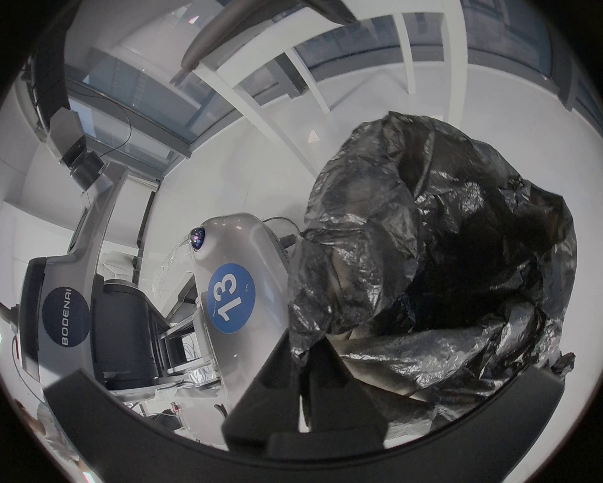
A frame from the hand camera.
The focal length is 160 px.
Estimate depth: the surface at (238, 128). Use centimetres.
91.0 cm
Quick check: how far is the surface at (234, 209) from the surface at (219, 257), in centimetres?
50.7 cm
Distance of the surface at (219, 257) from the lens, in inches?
9.5 in
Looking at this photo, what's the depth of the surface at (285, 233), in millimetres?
507 mm
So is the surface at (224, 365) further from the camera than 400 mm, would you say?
no
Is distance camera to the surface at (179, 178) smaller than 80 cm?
no
